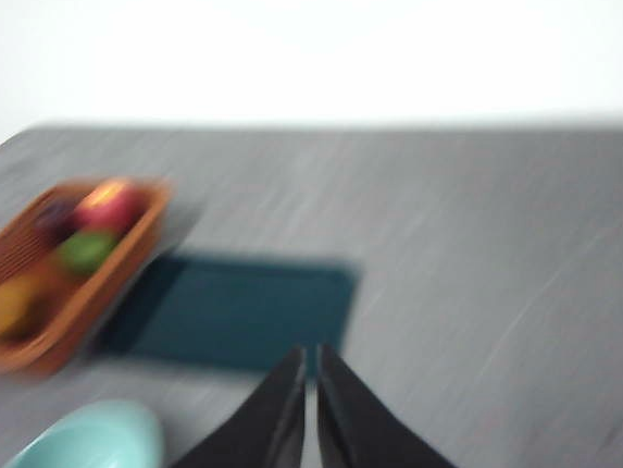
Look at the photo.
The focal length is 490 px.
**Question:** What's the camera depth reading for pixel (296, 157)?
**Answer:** 80.6 cm

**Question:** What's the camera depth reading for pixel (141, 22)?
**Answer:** 84.4 cm

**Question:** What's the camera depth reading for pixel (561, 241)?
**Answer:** 58.0 cm

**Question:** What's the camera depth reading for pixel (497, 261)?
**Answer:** 56.5 cm

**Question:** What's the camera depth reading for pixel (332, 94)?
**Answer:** 84.4 cm

